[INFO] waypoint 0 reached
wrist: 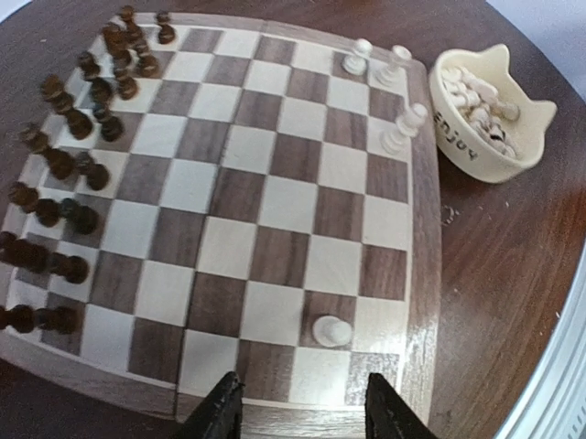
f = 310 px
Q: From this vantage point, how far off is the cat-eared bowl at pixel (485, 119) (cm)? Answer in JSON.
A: {"answer_cm": 22.7}
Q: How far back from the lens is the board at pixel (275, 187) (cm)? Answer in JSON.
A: {"answer_cm": 17.4}
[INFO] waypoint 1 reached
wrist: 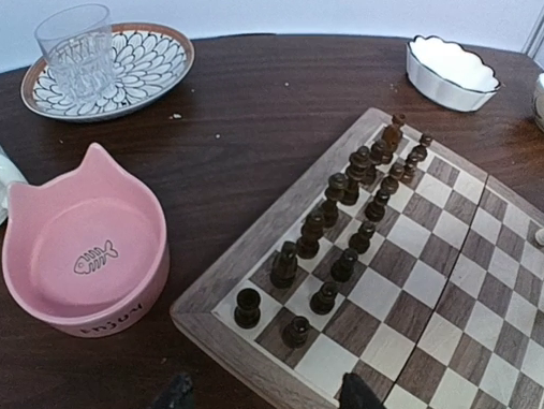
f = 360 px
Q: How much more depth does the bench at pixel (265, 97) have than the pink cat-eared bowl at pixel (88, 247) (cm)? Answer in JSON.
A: {"answer_cm": 14.5}
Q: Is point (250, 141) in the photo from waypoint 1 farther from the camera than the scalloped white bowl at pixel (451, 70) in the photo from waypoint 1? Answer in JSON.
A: {"answer": false}
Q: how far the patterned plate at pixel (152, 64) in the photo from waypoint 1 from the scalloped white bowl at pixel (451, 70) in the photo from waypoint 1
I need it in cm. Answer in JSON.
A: {"answer_cm": 42.1}
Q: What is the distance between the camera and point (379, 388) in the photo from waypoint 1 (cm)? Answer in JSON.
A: {"answer_cm": 19.7}
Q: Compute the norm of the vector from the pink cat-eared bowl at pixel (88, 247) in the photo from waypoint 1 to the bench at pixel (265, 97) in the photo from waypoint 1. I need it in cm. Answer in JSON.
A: {"answer_cm": 25.1}
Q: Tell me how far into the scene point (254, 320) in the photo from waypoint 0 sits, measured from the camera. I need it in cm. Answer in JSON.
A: {"answer_cm": 15.1}
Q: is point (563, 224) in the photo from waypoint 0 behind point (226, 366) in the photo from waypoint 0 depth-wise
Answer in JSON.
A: {"answer": true}
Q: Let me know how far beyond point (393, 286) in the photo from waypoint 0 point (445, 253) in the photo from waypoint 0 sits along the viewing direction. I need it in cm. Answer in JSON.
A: {"answer_cm": 4.0}
